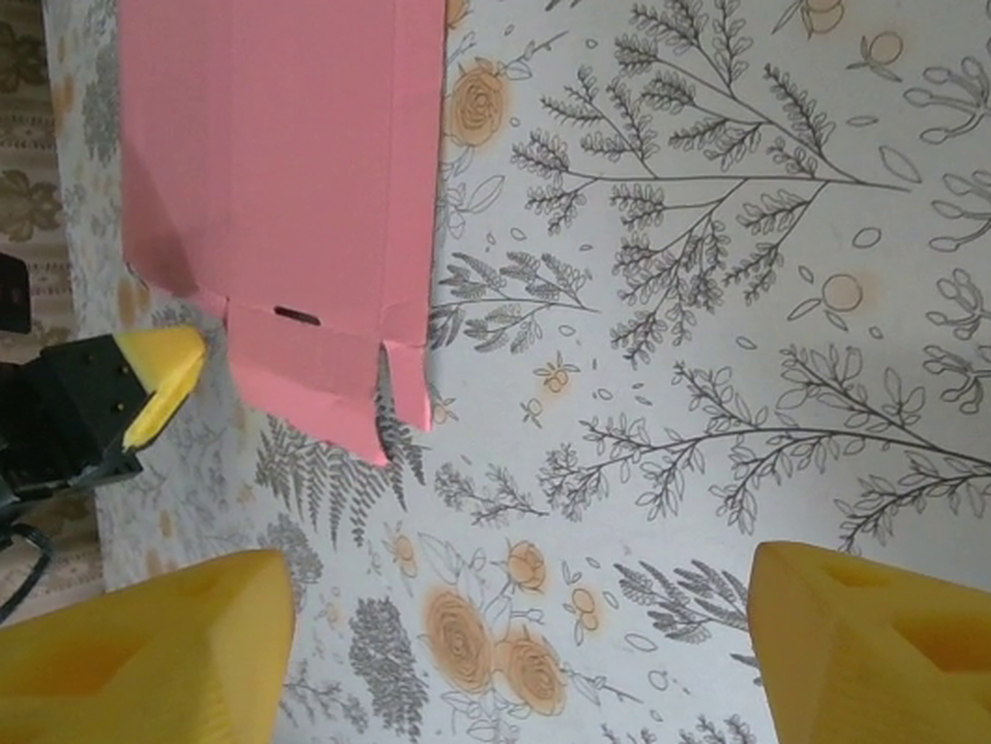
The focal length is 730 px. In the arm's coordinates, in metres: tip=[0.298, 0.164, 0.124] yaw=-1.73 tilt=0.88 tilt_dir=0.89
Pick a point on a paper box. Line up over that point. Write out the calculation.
Paper box: at (285, 79)
Spot straight below the gripper: (858, 434)
Gap right in the picture: about -0.251 m
Gap up in the picture: about 0.129 m
Picture right, in the arm's axes = (cos(yaw), sin(yaw)) = (cos(-1.73), sin(-1.73)) = (-0.159, -0.987)
Picture up, in the arm's axes = (-sin(yaw), cos(yaw)) = (0.987, -0.159)
Move = gap right * picture right + gap up * picture up = -0.251 * (-0.159, -0.987) + 0.129 * (0.987, -0.159) = (0.167, 0.227) m
Target = tip + move = (0.298, 0.164) + (0.167, 0.227) = (0.465, 0.391) m
Length of the move = sqrt(0.167^2 + 0.227^2) = 0.282 m
Lined up before the move (within 0.02 m)? 0.282 >= 0.02, so no
